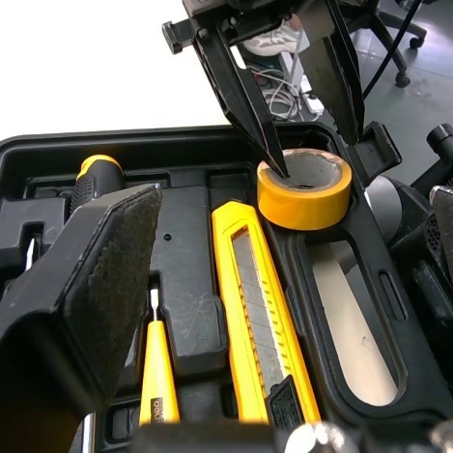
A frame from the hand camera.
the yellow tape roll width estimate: 4.9 centimetres.
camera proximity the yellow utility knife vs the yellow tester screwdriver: The yellow tester screwdriver.
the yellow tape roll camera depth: 19.6 centimetres.
